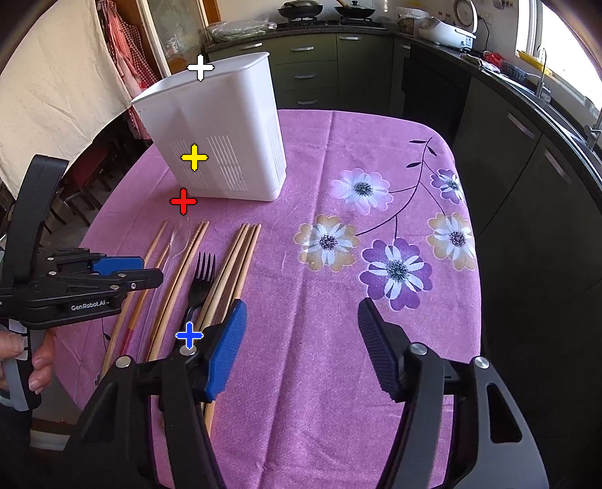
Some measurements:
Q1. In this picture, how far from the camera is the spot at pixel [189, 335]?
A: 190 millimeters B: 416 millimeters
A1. A

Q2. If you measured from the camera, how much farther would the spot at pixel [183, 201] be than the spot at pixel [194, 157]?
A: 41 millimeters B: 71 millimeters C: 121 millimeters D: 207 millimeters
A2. B

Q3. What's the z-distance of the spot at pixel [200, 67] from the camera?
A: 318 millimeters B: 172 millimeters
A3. B

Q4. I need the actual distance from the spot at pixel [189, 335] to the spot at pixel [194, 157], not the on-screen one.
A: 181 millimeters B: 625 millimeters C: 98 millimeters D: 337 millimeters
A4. A

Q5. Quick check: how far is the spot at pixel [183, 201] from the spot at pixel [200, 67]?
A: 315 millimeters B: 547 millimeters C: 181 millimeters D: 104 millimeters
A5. C

